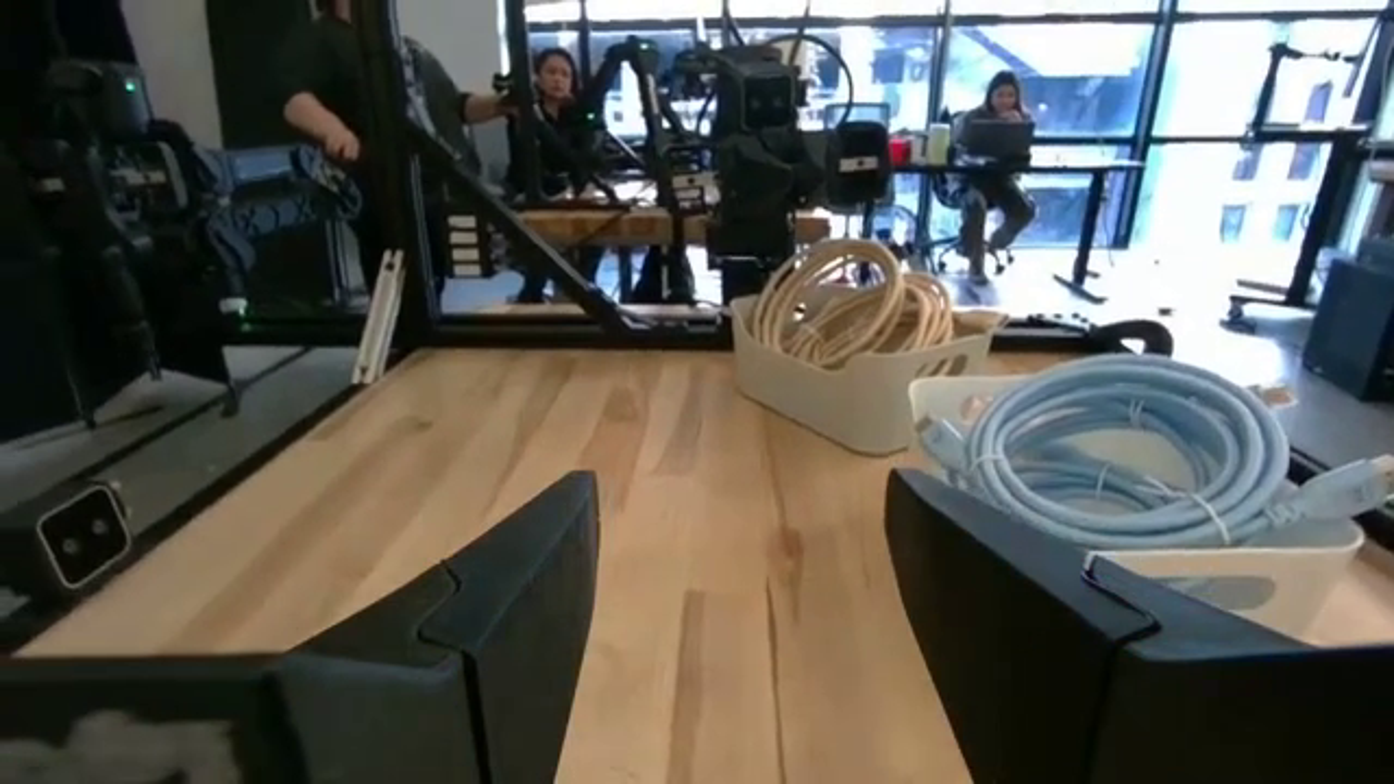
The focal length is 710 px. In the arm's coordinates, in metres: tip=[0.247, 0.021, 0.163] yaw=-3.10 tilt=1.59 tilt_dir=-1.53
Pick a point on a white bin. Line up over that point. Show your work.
White bin: pixel (1270, 580)
Where the gripper would land: below the picture
Gap right in the picture ≈ 0.212 m
Gap up in the picture ≈ 0.137 m
Picture right, in the arm's axes = (cos(yaw), sin(yaw)) = (cos(-3.10), sin(-3.10)) = (-0.999, -0.042)
Picture up, in the arm's axes = (-sin(yaw), cos(yaw)) = (0.042, -0.999)
Move = gap right · picture right + gap up · picture up = 0.212 · (-0.999, -0.042) + 0.137 · (0.042, -0.999) = (-0.206, -0.146) m
Goal = tip + move = (0.247, 0.021) + (-0.206, -0.146) = (0.041, -0.125) m
Distance to move = √((-0.206)² + (-0.146)²) = 0.252 m
Lined up already (within 0.02 m)? 0.252 ≥ 0.02, so no
